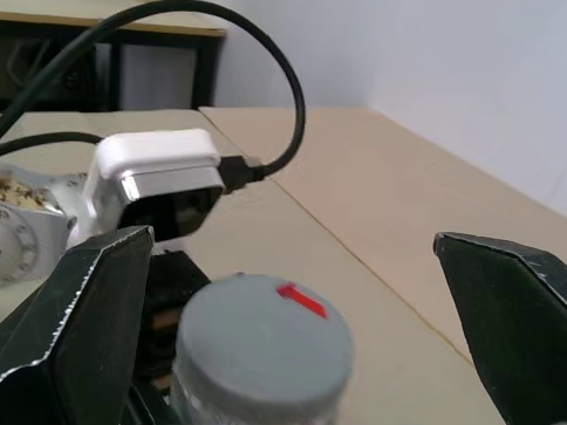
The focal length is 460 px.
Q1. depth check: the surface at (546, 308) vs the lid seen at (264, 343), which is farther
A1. Looks like the lid seen at (264, 343).

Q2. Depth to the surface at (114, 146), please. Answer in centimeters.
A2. Its depth is about 16.3 centimeters.

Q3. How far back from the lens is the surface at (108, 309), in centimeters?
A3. It's about 7.3 centimeters away.

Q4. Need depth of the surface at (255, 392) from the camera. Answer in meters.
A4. Somewhere near 0.117 meters.

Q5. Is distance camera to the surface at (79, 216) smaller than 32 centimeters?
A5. Yes.

